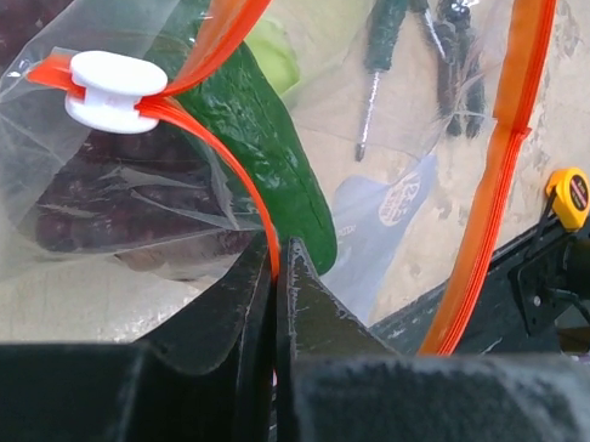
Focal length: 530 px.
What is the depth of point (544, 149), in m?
0.574
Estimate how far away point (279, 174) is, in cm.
18.6
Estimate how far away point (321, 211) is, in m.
0.200
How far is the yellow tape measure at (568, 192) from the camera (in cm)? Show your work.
Real size ≈ 6.7 cm
Edge pixels: (561, 169), (581, 228)
Apparent size = √((581 − 561)² + (228 − 169)²) = 62 px
Distance = focal length × real size ÷ apparent size = 530 × 6.7 ÷ 62 = 57.3 cm
